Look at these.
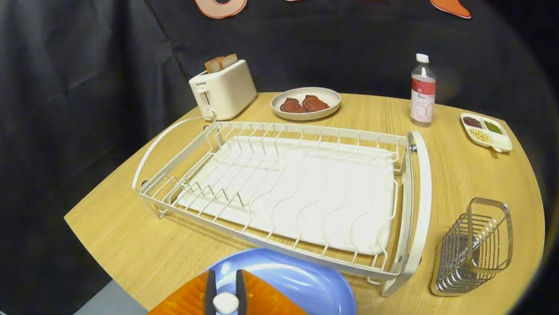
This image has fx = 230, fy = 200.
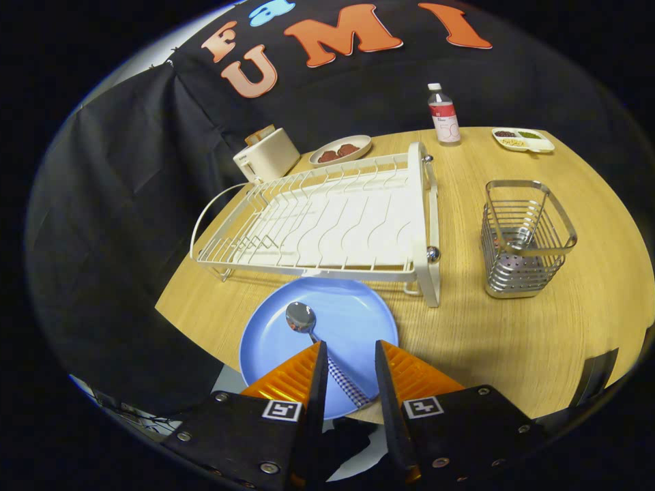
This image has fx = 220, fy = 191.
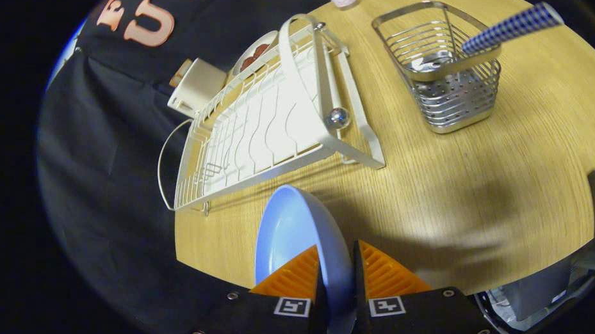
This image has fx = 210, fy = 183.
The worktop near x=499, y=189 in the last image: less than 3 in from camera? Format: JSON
{"result": false}
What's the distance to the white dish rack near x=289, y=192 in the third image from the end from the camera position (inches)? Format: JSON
{"result_in": 14.4}
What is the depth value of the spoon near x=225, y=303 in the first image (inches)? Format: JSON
{"result_in": 3.6}
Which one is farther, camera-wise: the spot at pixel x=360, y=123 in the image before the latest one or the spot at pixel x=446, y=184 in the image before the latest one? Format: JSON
{"result": "spot at pixel x=360, y=123 in the image before the latest one"}
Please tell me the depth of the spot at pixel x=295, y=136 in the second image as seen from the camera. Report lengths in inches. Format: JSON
{"result_in": 31.9}
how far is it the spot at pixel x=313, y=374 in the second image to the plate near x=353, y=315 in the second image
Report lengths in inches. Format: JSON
{"result_in": 5.8}
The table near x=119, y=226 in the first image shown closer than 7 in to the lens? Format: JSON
{"result": false}
